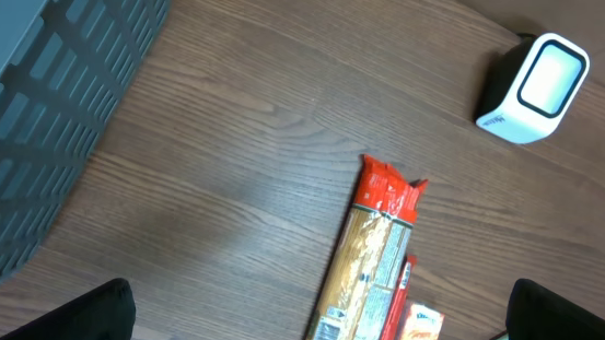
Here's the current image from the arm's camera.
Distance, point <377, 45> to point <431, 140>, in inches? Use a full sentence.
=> A straight line from point <377, 45> to point <431, 140> would be 5.8 in long.
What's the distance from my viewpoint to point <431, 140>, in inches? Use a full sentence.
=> From the lens, point <431, 140> is about 18.9 in away.
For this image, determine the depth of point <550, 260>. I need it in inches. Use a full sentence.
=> The camera is separated from point <550, 260> by 20.2 in.
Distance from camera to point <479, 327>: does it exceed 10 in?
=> yes
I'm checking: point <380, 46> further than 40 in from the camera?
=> no
